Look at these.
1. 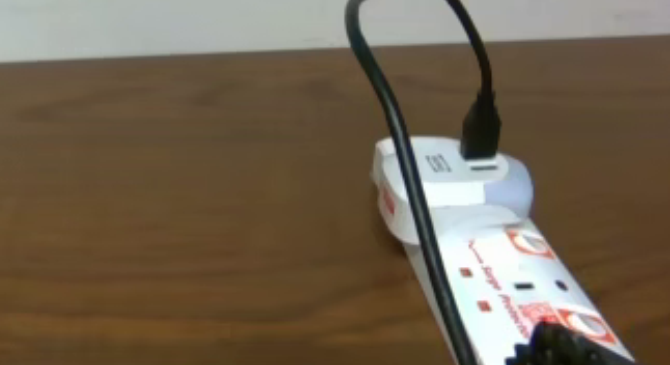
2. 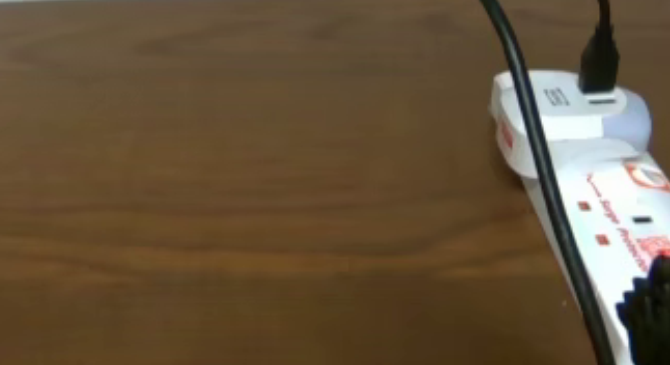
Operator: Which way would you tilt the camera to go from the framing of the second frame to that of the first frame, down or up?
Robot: Up
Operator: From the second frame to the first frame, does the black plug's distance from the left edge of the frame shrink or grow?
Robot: Shrink
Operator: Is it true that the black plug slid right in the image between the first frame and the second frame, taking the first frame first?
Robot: Yes
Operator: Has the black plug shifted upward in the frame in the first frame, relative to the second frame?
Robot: No
